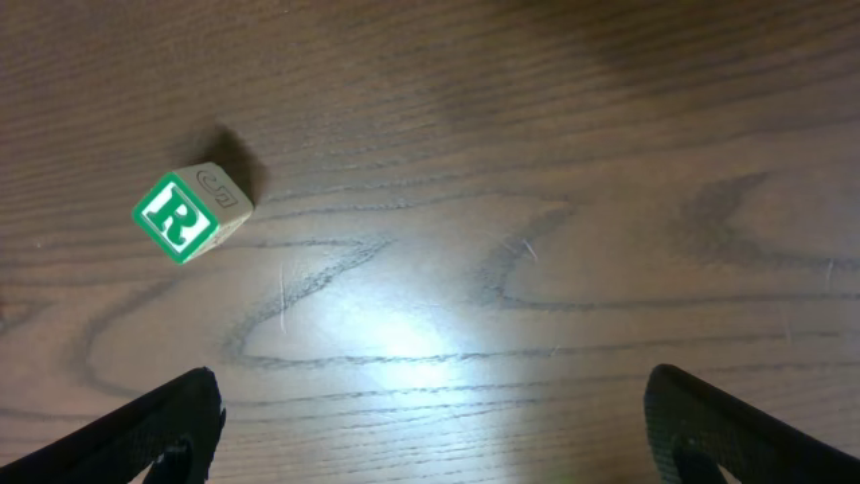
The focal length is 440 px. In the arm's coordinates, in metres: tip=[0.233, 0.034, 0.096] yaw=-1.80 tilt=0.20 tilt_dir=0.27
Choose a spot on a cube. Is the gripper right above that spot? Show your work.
Cube: at (195, 207)
Where the gripper would land: (450, 255)
Offset right in the picture ≈ -0.102 m
Offset up in the picture ≈ 0.025 m
Picture right, in the arm's axes = (cos(yaw), sin(yaw)) = (cos(-1.80), sin(-1.80)) = (-0.227, -0.974)
Picture up, in the arm's axes = (-sin(yaw), cos(yaw)) = (0.974, -0.227)
Move = offset right × picture right + offset up × picture up = -0.102 × (-0.227, -0.974) + 0.025 × (0.974, -0.227) = (0.048, 0.094) m
New position = tip + move = (0.233, 0.034) + (0.048, 0.094) = (0.281, 0.128) m
Length of the move = √(0.048² + 0.094²) = 0.106 m
Lined up (within 0.02 m)? 0.106 ≥ 0.02, so no
